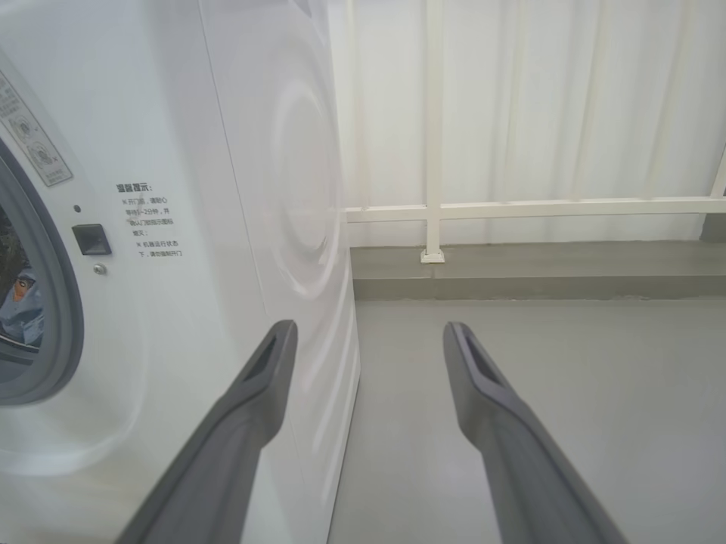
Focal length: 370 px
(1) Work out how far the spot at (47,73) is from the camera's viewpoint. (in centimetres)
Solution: I'd say 20 centimetres.
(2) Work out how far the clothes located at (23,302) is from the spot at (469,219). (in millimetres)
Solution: ~1129 millimetres
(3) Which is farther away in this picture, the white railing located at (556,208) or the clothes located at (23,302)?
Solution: That's the white railing.
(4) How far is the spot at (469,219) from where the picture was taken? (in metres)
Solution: I'd estimate 1.24 metres.
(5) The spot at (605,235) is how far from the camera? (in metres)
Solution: It's roughly 1.22 metres from the lens.
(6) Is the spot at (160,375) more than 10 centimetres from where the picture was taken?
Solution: Yes.
